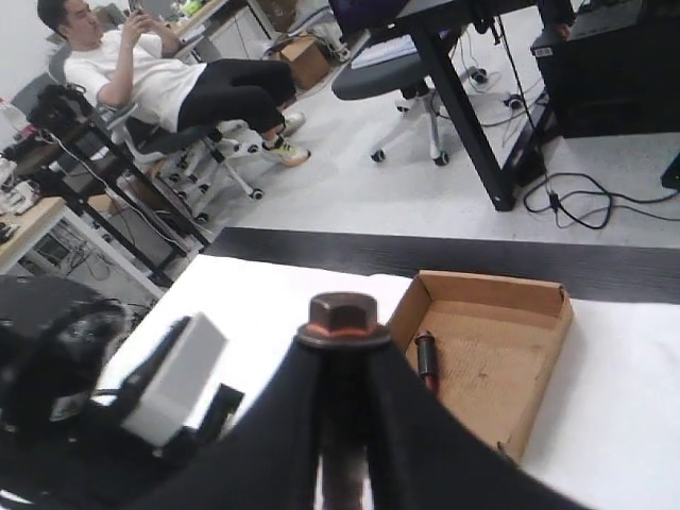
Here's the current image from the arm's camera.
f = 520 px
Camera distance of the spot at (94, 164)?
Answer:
The depth is 7.1ft.
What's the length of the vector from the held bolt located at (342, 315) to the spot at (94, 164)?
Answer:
Roughly 7.6ft in a straight line.
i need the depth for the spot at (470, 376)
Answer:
It's about 1.6ft away.
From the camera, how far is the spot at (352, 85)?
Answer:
6.6ft, roughly.
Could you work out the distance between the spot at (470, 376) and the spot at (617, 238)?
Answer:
approx 3.6ft
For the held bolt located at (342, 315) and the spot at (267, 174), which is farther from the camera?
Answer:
I think the spot at (267, 174).
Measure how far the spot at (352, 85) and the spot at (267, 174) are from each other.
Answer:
I get 3.2ft.
